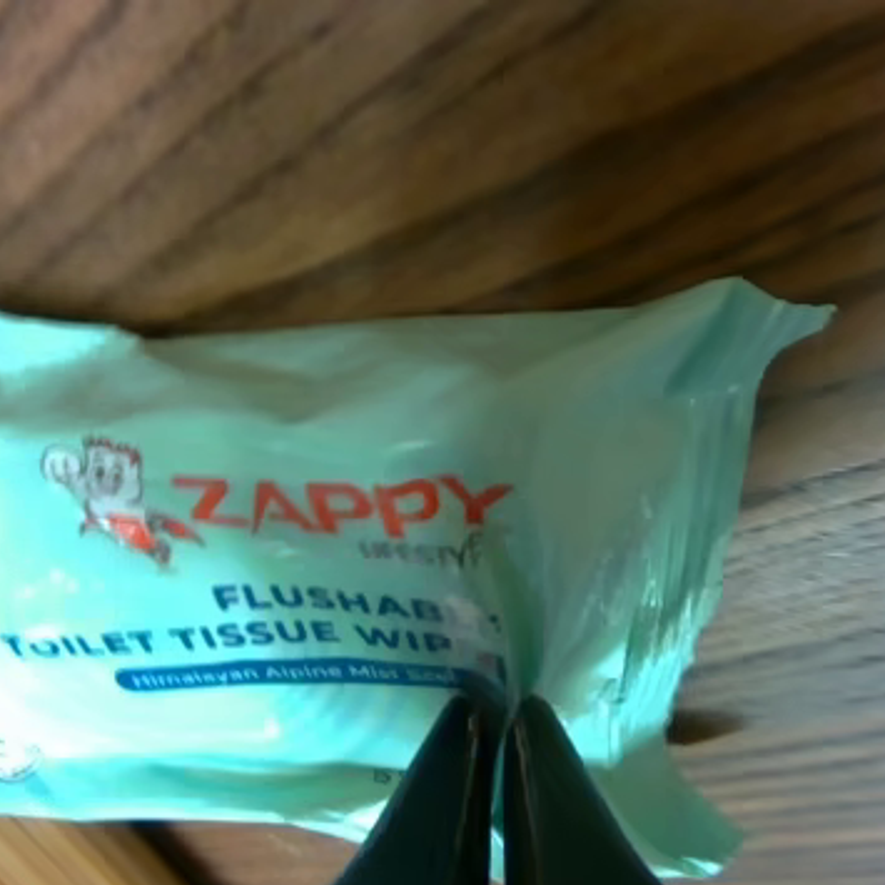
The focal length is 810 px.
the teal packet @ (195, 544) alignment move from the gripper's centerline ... left: 3.3 centimeters, up: 2.4 centimeters
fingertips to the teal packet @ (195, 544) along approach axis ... 0.5 centimeters
